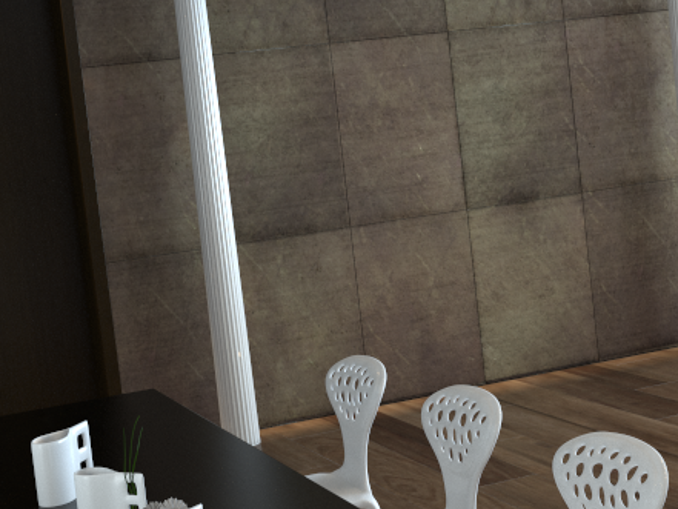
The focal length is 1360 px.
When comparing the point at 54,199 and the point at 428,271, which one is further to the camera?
the point at 428,271

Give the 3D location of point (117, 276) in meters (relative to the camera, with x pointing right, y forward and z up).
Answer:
(-1.14, 6.96, -0.11)

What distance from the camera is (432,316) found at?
25.2 ft

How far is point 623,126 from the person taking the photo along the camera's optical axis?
8085 millimetres

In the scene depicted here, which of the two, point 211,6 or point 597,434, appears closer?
point 597,434

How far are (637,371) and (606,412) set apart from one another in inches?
37.1

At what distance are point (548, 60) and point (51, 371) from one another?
3.30 m

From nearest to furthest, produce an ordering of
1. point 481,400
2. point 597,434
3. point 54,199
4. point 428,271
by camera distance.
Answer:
point 597,434, point 481,400, point 54,199, point 428,271

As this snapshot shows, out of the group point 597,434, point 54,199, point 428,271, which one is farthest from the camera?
point 428,271

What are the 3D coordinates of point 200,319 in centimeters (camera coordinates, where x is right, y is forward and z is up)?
(-73, 715, -34)

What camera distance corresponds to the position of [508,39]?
776 centimetres

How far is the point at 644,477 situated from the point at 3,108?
3610 millimetres

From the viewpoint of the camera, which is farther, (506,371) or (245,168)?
(506,371)

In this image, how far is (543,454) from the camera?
6257 mm

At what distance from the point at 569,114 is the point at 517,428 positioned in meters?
2.08

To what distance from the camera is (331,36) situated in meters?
7.34

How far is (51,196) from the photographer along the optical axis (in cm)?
704

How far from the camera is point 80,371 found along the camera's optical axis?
23.5 ft

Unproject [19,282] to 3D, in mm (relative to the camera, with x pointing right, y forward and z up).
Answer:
(-1657, 7000, -144)

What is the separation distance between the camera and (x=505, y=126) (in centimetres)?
778

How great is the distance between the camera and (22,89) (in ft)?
22.8

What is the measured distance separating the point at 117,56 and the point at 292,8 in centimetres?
100

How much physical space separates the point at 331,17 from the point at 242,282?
1.51 meters
